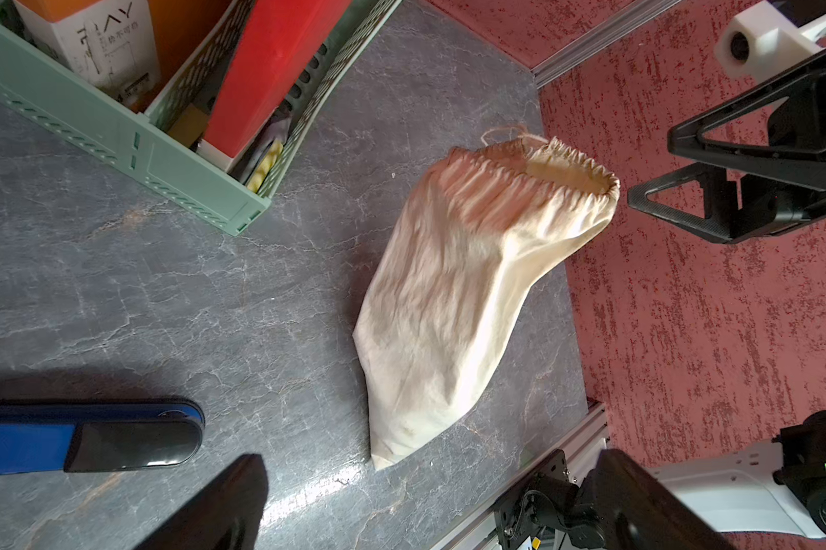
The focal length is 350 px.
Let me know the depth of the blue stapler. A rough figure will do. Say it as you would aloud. one hundred ninety-three millimetres
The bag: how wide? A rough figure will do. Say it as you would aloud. one hundred thirty millimetres
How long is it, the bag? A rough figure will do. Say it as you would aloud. two hundred sixty-five millimetres
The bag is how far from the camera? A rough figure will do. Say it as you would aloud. two hundred nineteen millimetres
